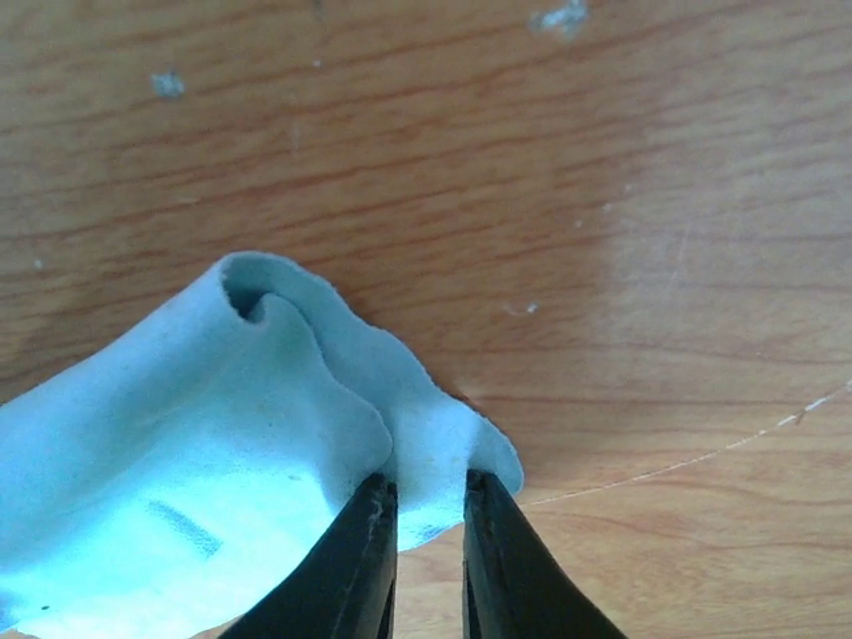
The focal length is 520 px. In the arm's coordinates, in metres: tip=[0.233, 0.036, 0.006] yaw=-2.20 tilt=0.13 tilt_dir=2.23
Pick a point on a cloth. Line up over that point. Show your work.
Cloth: at (176, 469)
Spot straight below the gripper: (433, 494)
Gap right in the image ≈ -0.045 m
Gap up in the image ≈ 0.009 m
Image right, in the arm's axes = (cos(yaw), sin(yaw)) = (cos(-2.20), sin(-2.20)) = (-0.589, -0.808)
Image up, in the arm's axes = (-sin(yaw), cos(yaw)) = (0.808, -0.589)
Move = gap right × image right + gap up × image up = -0.045 × (-0.589, -0.808) + 0.009 × (0.808, -0.589) = (0.034, 0.031) m
Goal = tip + move = (0.233, 0.036) + (0.034, 0.031) = (0.267, 0.067) m
Distance to move = √(0.034² + 0.031²) = 0.046 m
Lined up before moving (within 0.02 m)? 0.046 ≥ 0.02, so no
